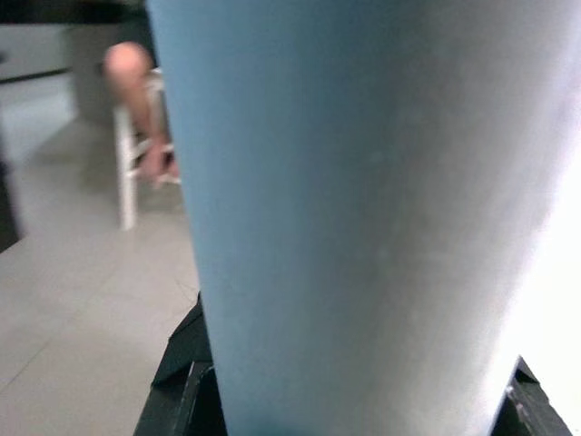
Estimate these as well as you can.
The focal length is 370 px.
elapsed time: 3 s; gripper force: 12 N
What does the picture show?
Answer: A large, smooth blue-grey object fills the view close to the camera between dark gripper fingers, with a pale floor and a seated person's bare leg blurred behind it.
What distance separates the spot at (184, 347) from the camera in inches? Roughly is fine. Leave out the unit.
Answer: 3
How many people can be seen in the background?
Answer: One person is partly visible in the background.
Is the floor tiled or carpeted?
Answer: The floor looks tiled, with thin lines between pale, smooth tiles.
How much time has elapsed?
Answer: 3 s
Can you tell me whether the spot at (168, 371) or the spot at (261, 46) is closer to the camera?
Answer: spot at (261, 46)
